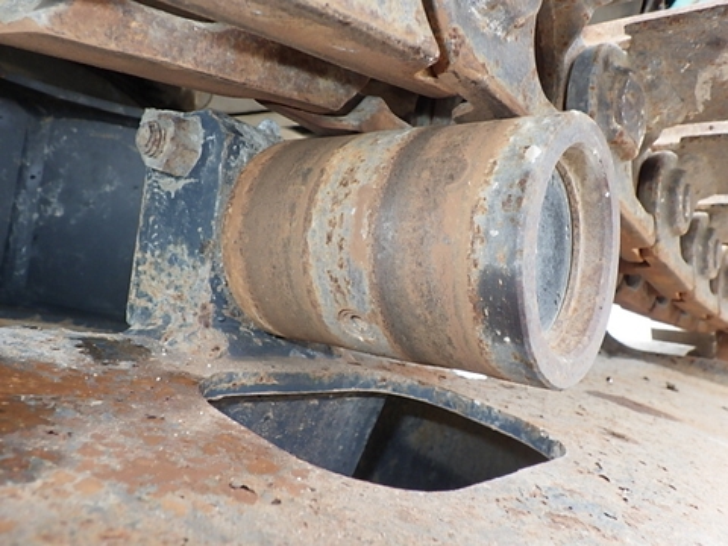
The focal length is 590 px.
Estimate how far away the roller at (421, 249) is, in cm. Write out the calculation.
Edge pixels: (222, 249), (618, 249)
Real span ≈ 20.3 cm
Apparent span = 618 - 222 = 396 px
Distance = focal length × real span / apparent span = 590 × 20.3 / 396 = 30.2 cm
